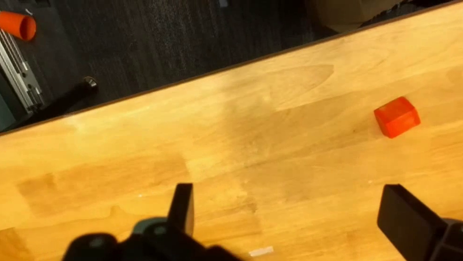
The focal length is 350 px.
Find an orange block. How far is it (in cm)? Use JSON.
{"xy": [397, 116], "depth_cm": 45.4}
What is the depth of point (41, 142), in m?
0.506
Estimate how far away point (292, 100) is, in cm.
47.3
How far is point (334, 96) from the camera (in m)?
0.468
